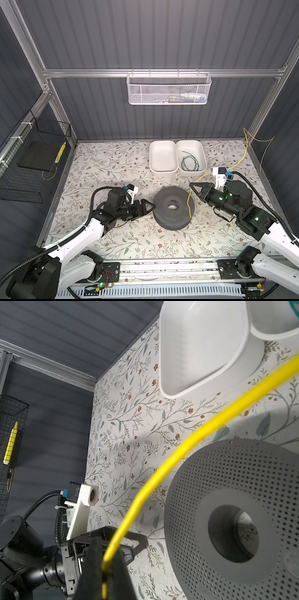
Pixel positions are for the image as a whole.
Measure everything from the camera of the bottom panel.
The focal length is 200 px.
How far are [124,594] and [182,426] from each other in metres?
0.37

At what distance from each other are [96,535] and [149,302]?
0.58 meters

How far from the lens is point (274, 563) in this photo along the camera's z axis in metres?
0.22

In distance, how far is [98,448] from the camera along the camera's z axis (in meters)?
0.70

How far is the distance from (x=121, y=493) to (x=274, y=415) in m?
0.37

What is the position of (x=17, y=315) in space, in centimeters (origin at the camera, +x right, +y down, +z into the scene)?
(-42.3, -40.9, 54.4)

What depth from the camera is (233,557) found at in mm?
262

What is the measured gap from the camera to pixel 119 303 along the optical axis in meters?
0.55

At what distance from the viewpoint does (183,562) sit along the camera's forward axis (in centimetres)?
28.9

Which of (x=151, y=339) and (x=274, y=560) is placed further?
(x=151, y=339)

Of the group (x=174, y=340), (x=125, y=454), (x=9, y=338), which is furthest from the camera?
(x=9, y=338)

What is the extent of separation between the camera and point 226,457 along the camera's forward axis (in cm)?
26.8

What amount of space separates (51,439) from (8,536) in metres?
0.53

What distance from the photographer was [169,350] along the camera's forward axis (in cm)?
41.9

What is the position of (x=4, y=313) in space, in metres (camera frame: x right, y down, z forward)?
(-0.459, -0.412, 0.529)

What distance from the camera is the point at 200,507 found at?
0.929 feet
